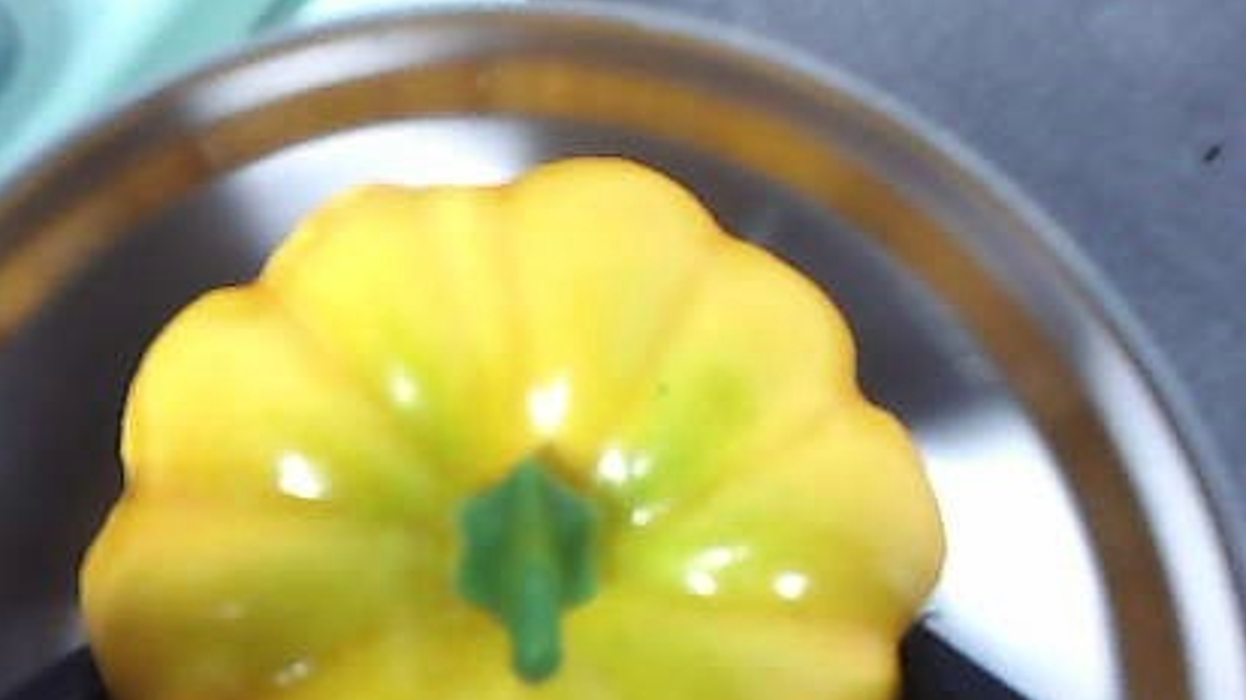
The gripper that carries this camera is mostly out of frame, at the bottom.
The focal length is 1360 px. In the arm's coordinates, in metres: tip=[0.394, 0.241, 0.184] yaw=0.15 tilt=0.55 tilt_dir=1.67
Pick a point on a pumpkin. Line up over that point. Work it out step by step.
Pumpkin: at (520, 595)
Spot straight below the gripper: (511, 675)
Error right in the picture ≈ -0.001 m
Error up in the picture ≈ 0.007 m
Picture right, in the arm's axes = (cos(yaw), sin(yaw)) = (cos(0.15), sin(0.15)) = (0.989, 0.149)
Picture up, in the arm's axes = (-sin(yaw), cos(yaw)) = (-0.149, 0.989)
Move = error right × picture right + error up × picture up = -0.001 × (0.989, 0.149) + 0.007 × (-0.149, 0.989) = (-0.002, 0.007) m
New position = tip + move = (0.394, 0.241) + (-0.002, 0.007) = (0.392, 0.248) m
Length of the move = √((-0.002)² + 0.007²) = 0.007 m
Lined up to begin with (within 0.02 m)? 0.007 < 0.02, so yes
